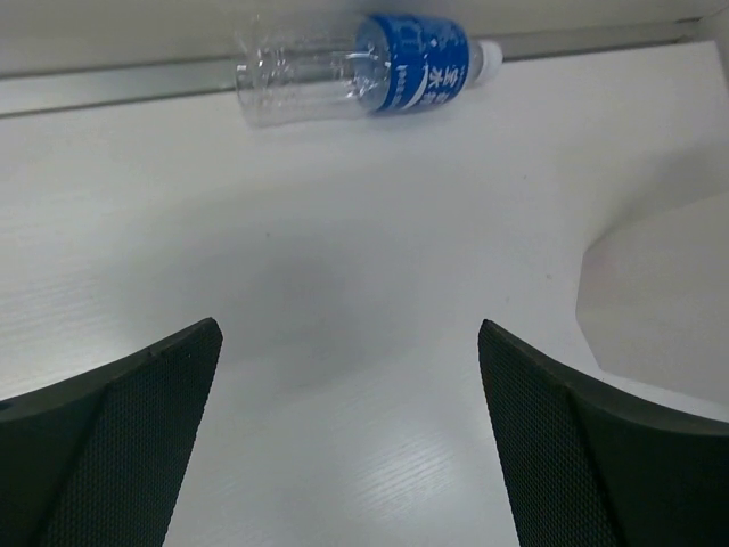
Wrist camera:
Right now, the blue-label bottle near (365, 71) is 24.4 cm from the gripper tips.
